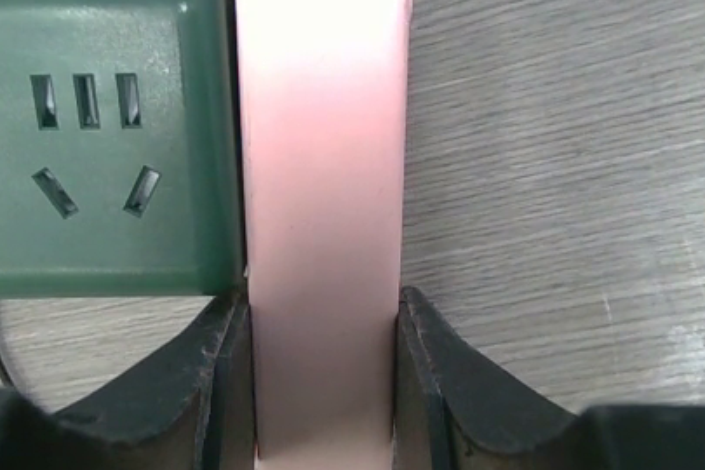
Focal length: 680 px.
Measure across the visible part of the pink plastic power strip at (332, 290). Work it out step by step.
Actual size ≈ 2.6 cm
Opposite edges: (249, 290), (397, 290)
Size in pixels = 397 - 249 = 148 px
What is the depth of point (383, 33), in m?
0.106
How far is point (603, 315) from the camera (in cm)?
20.5
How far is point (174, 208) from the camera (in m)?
0.106
